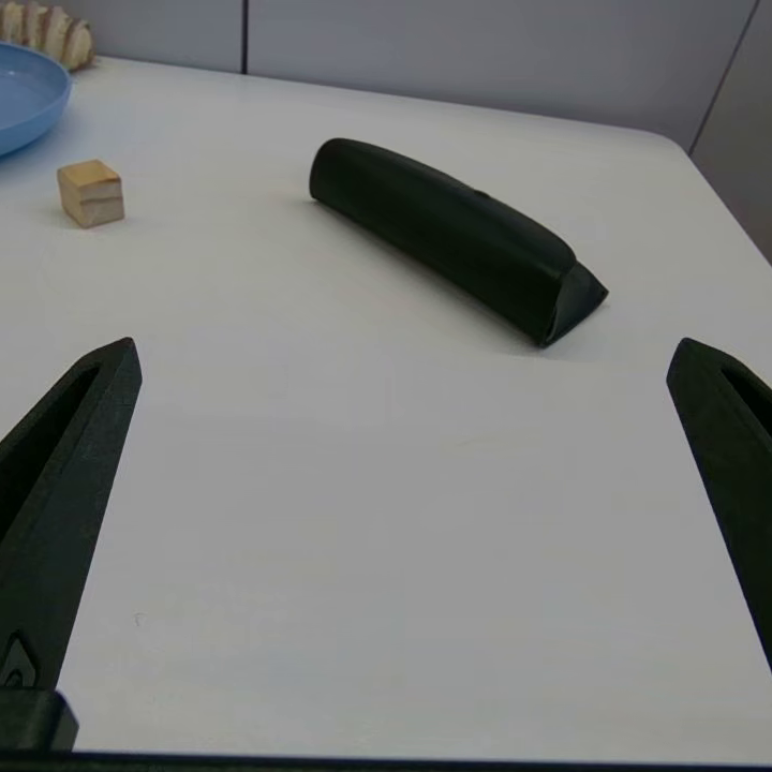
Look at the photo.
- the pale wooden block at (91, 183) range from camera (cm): 36.9
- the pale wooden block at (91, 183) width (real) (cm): 3.4
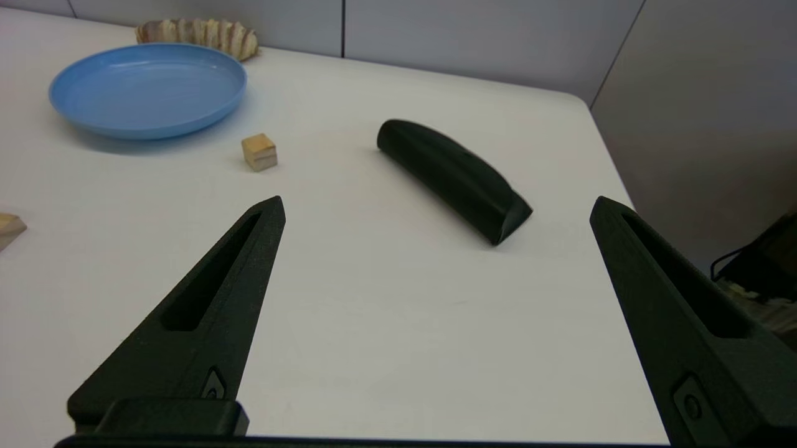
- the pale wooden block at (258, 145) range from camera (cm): 41.0
